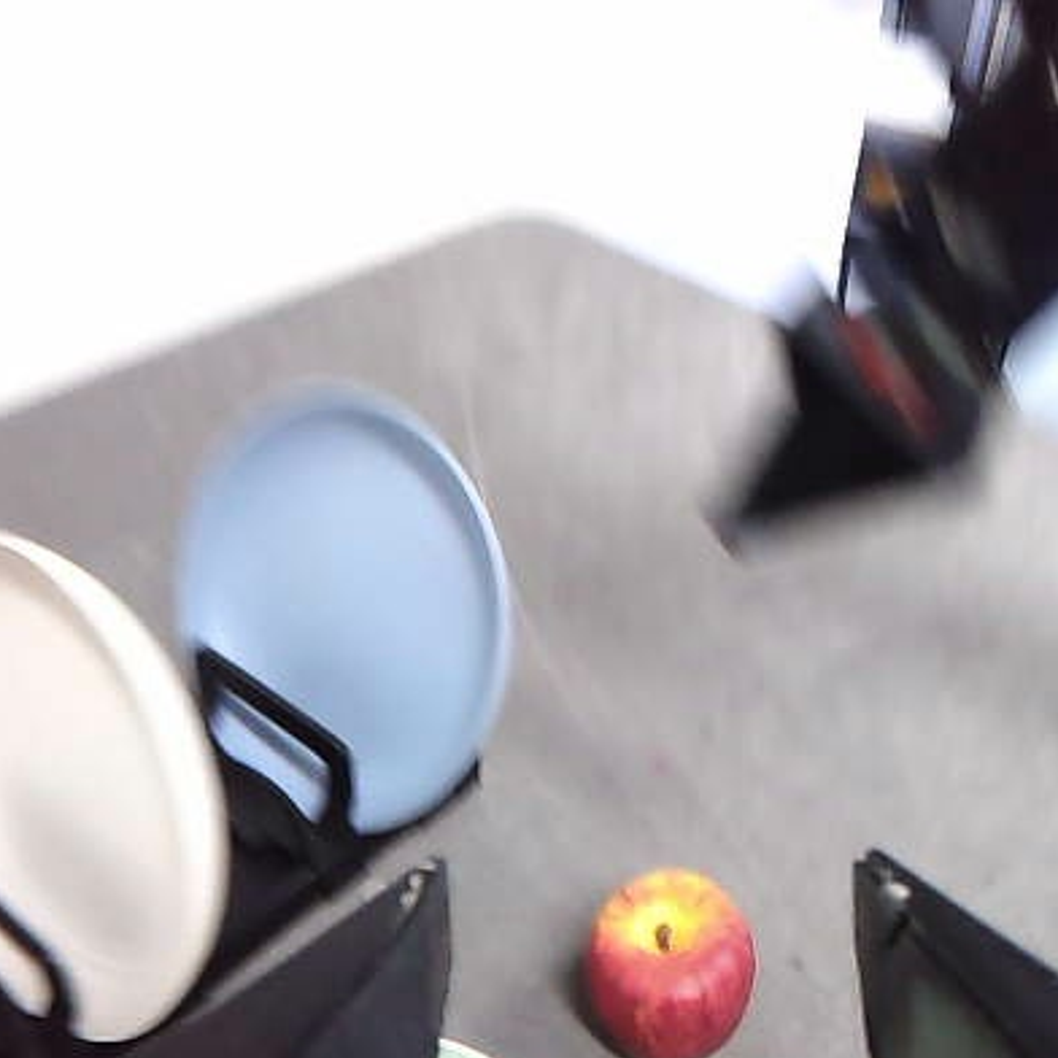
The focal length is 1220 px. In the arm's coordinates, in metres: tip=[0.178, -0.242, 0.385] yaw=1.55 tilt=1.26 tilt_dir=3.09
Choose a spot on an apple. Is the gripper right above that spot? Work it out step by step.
Apple: pixel (673, 945)
Going straight down, the gripper lands: below the image
Offset right in the image ~ 0.034 m
Offset up in the image ~ 0.240 m
Image right, in the arm's axes = (cos(yaw), sin(yaw)) = (cos(1.55), sin(1.55)) = (0.021, 1.000)
Image up, in the arm's axes = (-sin(yaw), cos(yaw)) = (-1.000, 0.021)
Move = offset right * image right + offset up * image up = 0.034 * (0.021, 1.000) + 0.240 * (-1.000, 0.021) = (-0.239, 0.039) m
New position = tip + move = (0.178, -0.242) + (-0.239, 0.039) = (-0.061, -0.203) m
Distance to move = sqrt((-0.239)**2 + 0.039**2) = 0.242 m
Lined up (within 0.02 m)? 0.242 >= 0.02, so no
